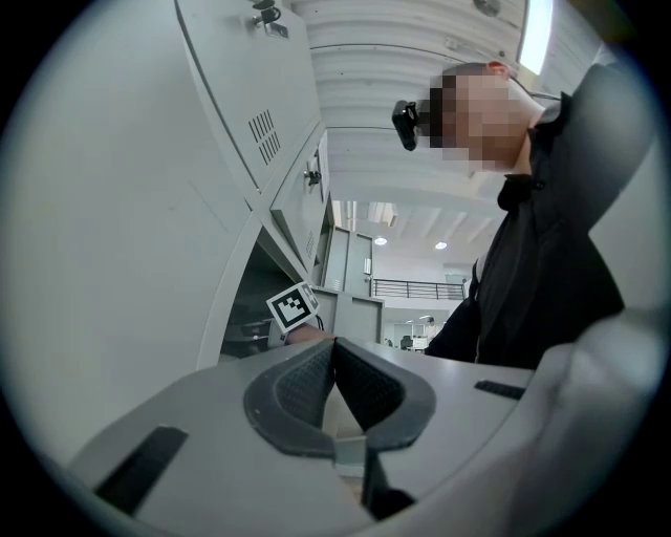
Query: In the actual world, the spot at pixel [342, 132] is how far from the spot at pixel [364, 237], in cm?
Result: approx. 114.4 centimetres
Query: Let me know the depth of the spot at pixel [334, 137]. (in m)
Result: approx. 1.295 metres
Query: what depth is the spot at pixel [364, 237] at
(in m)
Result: approx. 0.925 metres
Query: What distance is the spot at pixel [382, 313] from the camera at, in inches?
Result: approx. 18.7 inches
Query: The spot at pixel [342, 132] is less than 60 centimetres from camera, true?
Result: no
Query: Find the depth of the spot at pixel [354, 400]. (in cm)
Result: approx. 8.4 centimetres
